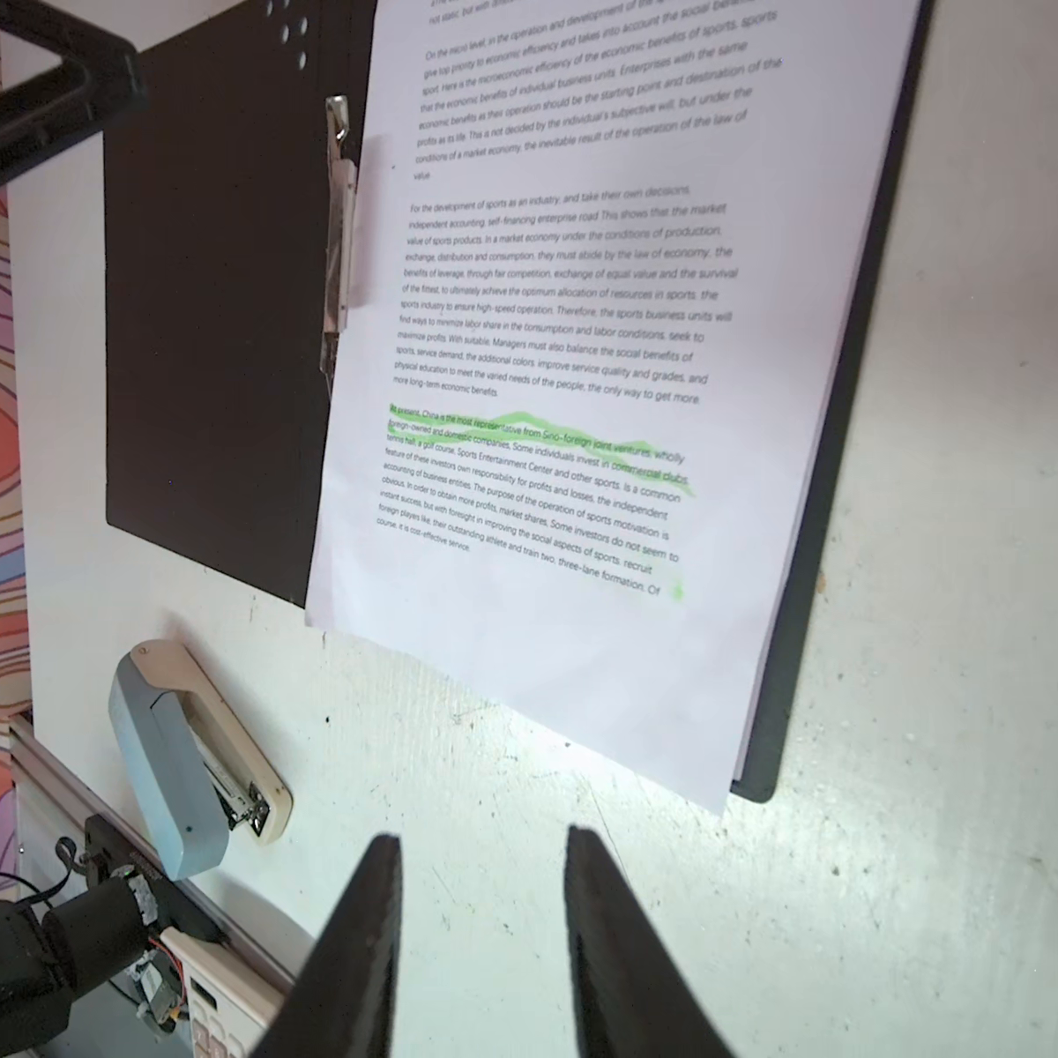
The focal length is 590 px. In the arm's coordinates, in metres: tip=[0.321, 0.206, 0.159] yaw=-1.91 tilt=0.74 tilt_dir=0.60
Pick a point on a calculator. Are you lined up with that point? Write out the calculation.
Calculator: at (221, 1008)
Spot straight below the gripper: (707, 657)
Gap right in the picture ≈ -0.293 m
Gap up in the picture ≈ -0.257 m
Picture right, in the arm's axes = (cos(yaw), sin(yaw)) = (cos(-1.91), sin(-1.91)) = (-0.333, -0.943)
Picture up, in the arm's axes = (-sin(yaw), cos(yaw)) = (0.943, -0.333)
Move = gap right * picture right + gap up * picture up = -0.293 * (-0.333, -0.943) + (-0.257) * (0.943, -0.333) = (-0.145, 0.362) m
Target = tip + move = (0.321, 0.206) + (-0.145, 0.362) = (0.176, 0.568) m
Length of the move = sqrt((-0.145)^2 + 0.362^2) = 0.390 m
Lined up (within 0.02 m)? 0.390 >= 0.02, so no
